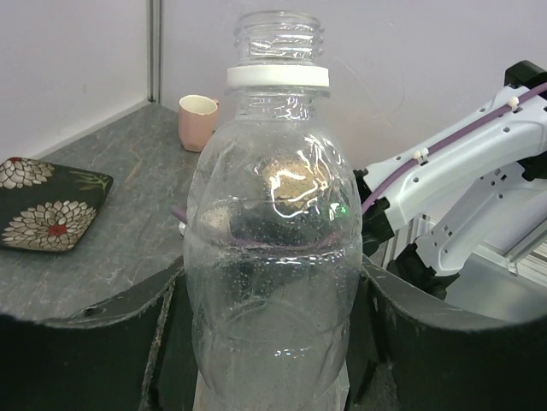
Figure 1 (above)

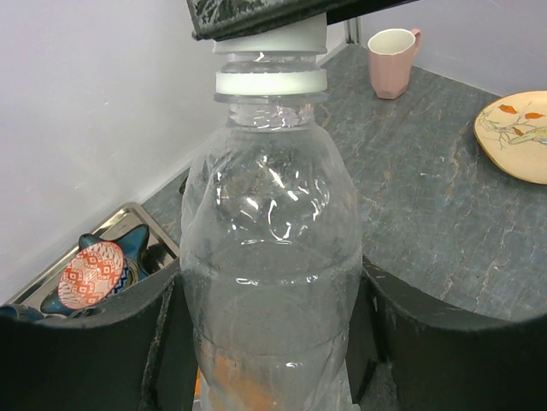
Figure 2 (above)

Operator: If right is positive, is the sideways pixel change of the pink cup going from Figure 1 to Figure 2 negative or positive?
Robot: positive
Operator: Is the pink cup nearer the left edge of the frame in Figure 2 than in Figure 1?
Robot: no
